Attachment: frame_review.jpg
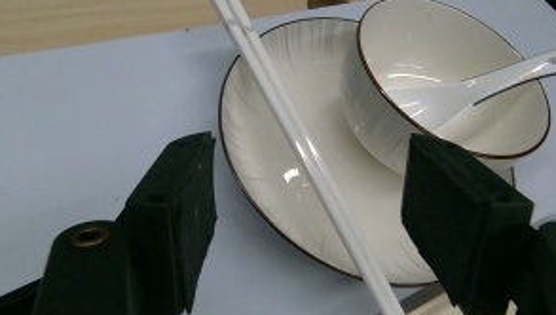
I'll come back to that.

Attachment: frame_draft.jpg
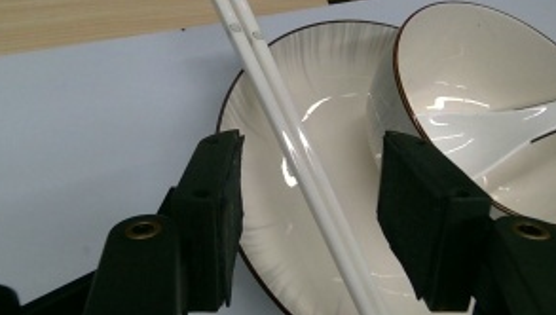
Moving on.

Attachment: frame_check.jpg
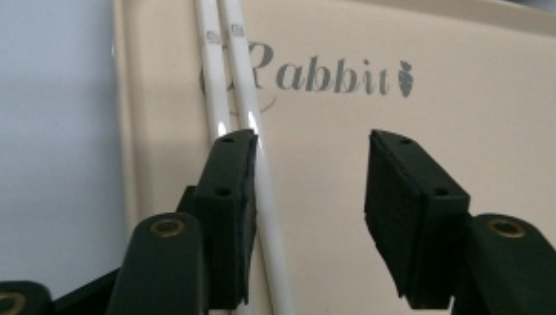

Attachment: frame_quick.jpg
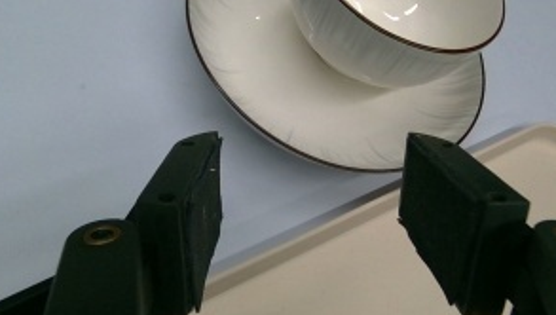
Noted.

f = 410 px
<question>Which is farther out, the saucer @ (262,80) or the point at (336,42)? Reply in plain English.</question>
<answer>Probably the saucer @ (262,80).</answer>
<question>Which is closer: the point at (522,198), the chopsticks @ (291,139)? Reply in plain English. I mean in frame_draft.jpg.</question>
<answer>It's the chopsticks @ (291,139).</answer>
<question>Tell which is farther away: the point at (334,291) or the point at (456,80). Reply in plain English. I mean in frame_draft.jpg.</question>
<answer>I'd go with the point at (456,80).</answer>
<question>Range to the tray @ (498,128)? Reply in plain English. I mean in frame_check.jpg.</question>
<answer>Somewhere near 0.202 meters.</answer>
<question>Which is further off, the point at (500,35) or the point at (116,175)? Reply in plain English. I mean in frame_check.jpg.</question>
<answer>The point at (500,35), I'd say.</answer>
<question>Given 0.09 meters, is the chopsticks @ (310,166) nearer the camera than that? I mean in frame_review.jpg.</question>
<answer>nope</answer>
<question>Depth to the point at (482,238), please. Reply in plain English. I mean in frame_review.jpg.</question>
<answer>It's roughly 0.075 meters from the lens.</answer>
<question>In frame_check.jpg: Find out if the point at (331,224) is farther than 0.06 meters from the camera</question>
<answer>yep</answer>
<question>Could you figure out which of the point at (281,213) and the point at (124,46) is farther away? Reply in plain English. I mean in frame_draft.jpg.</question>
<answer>The farther one is the point at (124,46).</answer>
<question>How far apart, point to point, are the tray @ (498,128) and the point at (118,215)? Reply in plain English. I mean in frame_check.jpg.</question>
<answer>Approximately 0.178 meters.</answer>
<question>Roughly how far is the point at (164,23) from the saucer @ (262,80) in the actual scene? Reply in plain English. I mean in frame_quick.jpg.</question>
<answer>Roughly 0.068 meters.</answer>
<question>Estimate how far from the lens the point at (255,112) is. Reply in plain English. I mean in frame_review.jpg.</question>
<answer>Estimated at 0.248 meters.</answer>
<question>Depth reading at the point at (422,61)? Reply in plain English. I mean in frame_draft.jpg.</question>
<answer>Its depth is about 0.207 meters.</answer>
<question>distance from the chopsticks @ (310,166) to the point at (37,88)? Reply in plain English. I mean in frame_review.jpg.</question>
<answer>approx 0.161 meters</answer>
